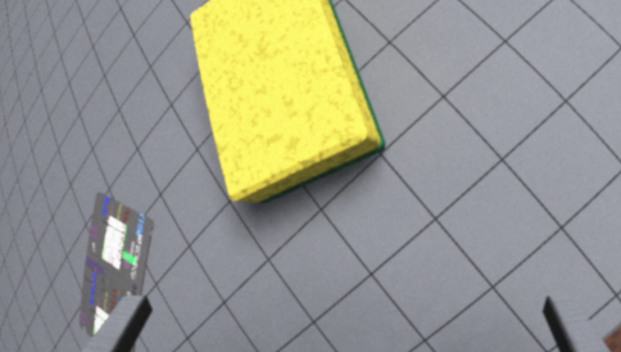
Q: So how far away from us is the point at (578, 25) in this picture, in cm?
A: 12.7 cm
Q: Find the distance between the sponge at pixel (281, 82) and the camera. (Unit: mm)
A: 150 mm
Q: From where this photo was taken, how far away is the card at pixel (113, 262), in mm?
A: 217 mm
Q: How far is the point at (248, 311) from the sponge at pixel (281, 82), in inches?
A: 3.7 in
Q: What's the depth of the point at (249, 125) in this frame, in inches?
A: 6.1 in
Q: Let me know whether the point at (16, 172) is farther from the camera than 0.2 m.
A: Yep
